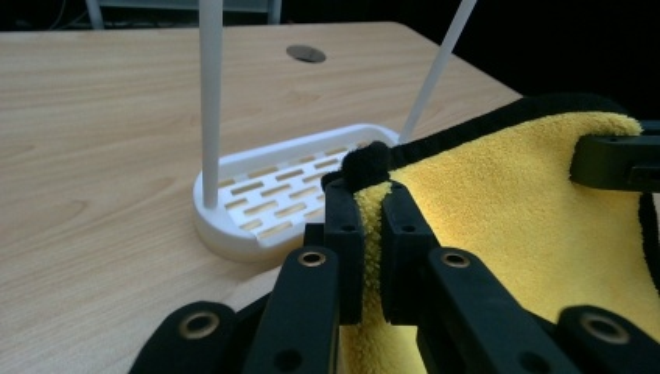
In this picture, how far from the camera is the spot at column 25, row 120? Answer in a sentence. It's 23.1cm away.
In this picture, how far from the camera is the spot at column 206, row 282? Answer in a sentence. It's 17.8cm away.
In this picture, how far from the camera is the spot at column 567, row 201? Answer in a sentence. It's 14.4cm away.
